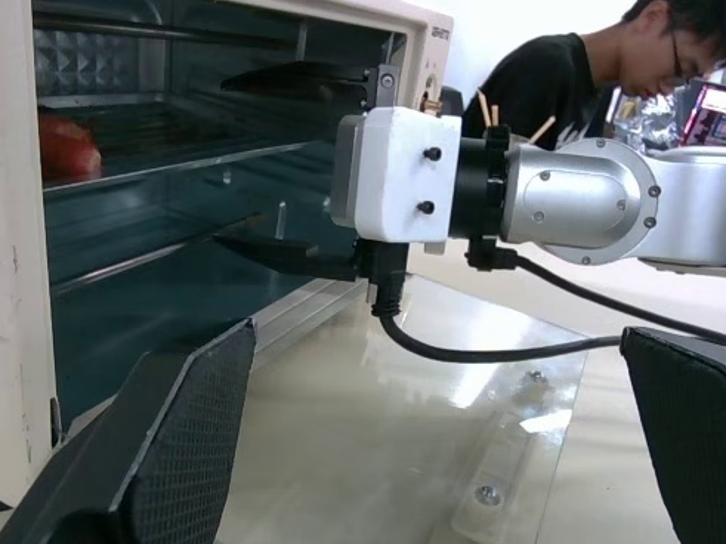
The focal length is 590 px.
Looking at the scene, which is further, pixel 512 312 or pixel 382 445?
pixel 512 312

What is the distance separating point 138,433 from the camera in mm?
64

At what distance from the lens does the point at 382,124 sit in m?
0.223

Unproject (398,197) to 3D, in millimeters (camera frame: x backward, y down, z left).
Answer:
(-235, -29, -14)

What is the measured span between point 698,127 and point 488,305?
1141mm

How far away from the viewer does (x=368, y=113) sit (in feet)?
0.777

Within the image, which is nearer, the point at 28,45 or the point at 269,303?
the point at 28,45

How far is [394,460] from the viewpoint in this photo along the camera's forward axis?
0.869 ft

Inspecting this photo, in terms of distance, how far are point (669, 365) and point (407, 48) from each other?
24.9 cm

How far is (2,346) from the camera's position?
161mm

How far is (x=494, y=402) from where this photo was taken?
31.5cm

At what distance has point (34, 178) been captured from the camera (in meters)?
0.149

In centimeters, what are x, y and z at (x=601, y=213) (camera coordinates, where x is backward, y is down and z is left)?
(-24.7, -2.5, -10.2)

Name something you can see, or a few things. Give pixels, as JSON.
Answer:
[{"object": "person", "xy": [593, 74]}]

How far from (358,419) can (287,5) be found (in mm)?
185

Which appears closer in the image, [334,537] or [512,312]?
[334,537]

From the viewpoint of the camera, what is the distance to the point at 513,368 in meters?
0.350

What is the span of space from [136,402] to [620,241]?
0.764 ft
